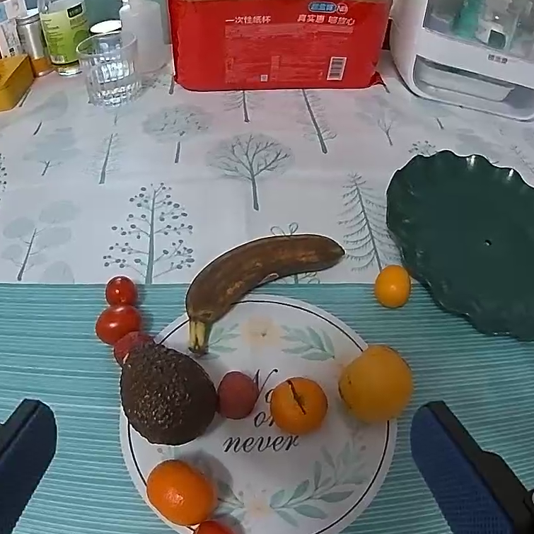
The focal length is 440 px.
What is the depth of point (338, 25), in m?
0.464
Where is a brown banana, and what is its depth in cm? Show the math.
Position in the image: (267, 264)
Edges: (188, 319), (317, 234)
Apparent size = sqrt((317 - 188)^2 + (319 - 234)^2) = 154 px
Physical size ≈ 12.9 cm
Distance = focal length * physical size / apparent size = 440 * 12.9 / 154 = 36.9 cm
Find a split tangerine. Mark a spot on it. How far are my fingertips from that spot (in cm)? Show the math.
Where the fingertips would meet: pixel (227, 396), depth ≈ 13.1 cm
Split tangerine: pixel (298, 406), depth ≈ 27.2 cm
Ahead = object depth - fingertip depth = 27.2 - 13.1 = 14.1 cm
Right of the fingertips ≈ 4.6 cm
Down from the fingertips ≈ 4.5 cm
Straight-line distance = sqrt(ahead^2 + right^2 + down^2) = sqrt(14.1^2 + 4.6^2 + 4.5^2) = 15.5 cm
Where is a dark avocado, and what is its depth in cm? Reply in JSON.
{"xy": [167, 395], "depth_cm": 25.7}
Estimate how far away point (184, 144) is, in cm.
48.3
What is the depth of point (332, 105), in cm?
53.2
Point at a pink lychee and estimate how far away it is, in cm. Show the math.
Position in the image: (236, 395)
Edges: (225, 417), (247, 374)
Apparent size = sqrt((247 - 225)^2 + (417 - 374)^2) = 48 px
Physical size ≈ 3.3 cm
Distance = focal length * physical size / apparent size = 440 * 3.3 / 48 = 30.2 cm
